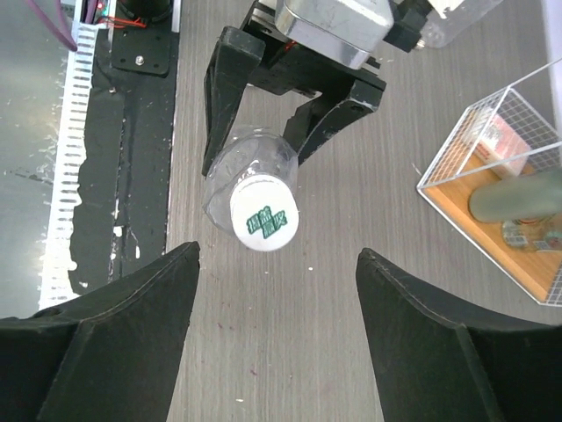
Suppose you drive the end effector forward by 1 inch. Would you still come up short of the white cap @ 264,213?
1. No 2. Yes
1. No
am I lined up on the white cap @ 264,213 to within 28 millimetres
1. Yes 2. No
1. Yes
